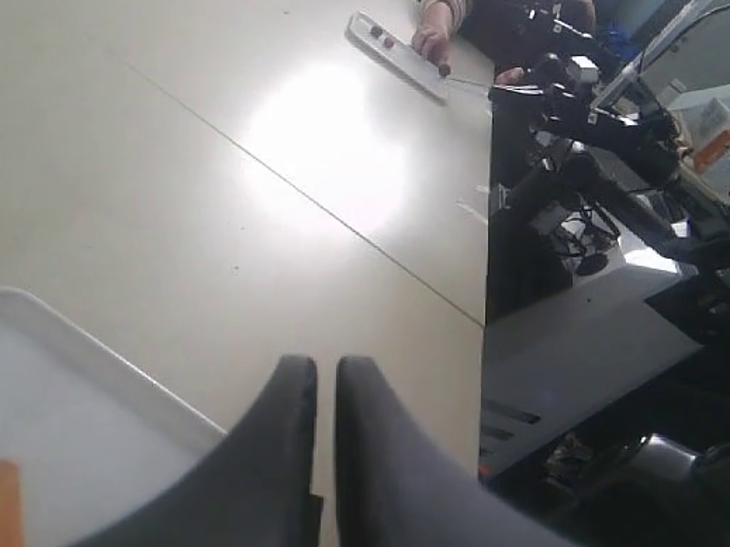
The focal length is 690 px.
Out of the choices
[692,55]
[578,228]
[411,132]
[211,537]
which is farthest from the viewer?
[692,55]

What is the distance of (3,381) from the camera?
0.435 m

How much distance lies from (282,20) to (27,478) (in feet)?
3.023

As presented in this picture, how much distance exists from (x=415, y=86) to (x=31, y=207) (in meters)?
0.934

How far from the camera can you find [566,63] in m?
1.113

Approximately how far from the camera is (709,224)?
3.596 feet

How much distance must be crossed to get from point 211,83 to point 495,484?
3.353 feet

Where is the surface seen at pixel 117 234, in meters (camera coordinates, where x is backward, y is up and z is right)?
(-0.576, 0.033, -0.209)

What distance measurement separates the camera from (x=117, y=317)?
0.519m

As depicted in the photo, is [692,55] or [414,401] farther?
[692,55]

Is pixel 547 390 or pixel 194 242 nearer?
pixel 194 242

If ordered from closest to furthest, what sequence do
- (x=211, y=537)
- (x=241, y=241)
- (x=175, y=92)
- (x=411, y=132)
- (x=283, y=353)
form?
(x=211, y=537) < (x=283, y=353) < (x=241, y=241) < (x=175, y=92) < (x=411, y=132)

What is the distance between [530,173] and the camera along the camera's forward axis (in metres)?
1.121

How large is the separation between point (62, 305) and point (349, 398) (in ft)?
1.481

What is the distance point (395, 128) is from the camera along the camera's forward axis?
1.127 m

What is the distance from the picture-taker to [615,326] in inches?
51.34

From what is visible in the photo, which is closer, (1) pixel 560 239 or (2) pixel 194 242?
(2) pixel 194 242

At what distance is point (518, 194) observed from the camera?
113.6 centimetres

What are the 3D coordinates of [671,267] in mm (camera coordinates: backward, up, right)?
(-1254, 11, 540)

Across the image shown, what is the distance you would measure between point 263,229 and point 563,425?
2.919ft

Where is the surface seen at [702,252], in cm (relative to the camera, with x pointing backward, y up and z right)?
(-110.1, 3.4, 52.0)

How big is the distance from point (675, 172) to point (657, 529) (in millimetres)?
766

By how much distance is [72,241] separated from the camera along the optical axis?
54.1 cm
